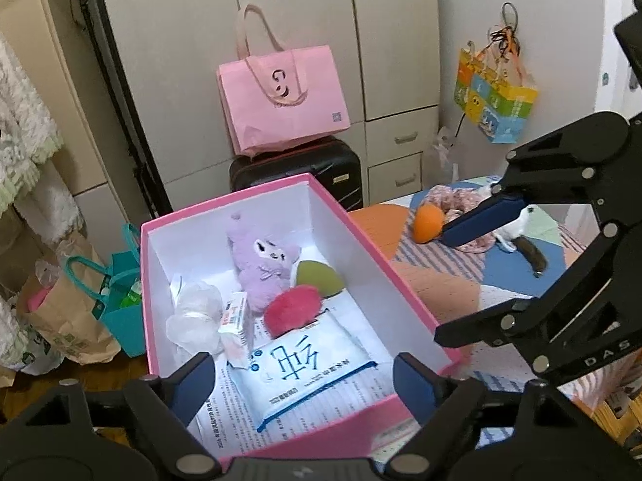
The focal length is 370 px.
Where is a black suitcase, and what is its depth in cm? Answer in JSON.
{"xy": [327, 158], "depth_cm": 94.0}
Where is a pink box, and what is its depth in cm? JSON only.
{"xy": [186, 241], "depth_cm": 40.7}
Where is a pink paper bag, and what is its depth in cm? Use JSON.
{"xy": [284, 100], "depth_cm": 87.5}
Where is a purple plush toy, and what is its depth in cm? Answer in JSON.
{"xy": [264, 264], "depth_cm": 39.6}
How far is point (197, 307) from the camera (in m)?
0.355
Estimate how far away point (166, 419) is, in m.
0.078
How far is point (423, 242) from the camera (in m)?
0.454
